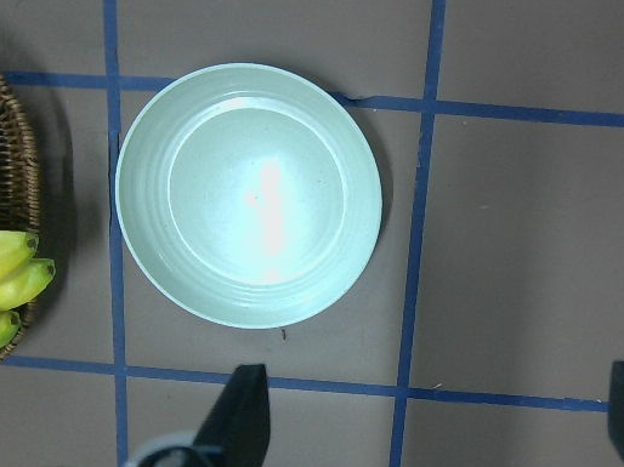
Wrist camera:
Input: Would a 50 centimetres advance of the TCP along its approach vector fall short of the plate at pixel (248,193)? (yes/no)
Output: no
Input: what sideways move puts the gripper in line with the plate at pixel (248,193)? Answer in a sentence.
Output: The horizontal offset in the image from the tool tip to the plate at pixel (248,193) is 133 millimetres left.
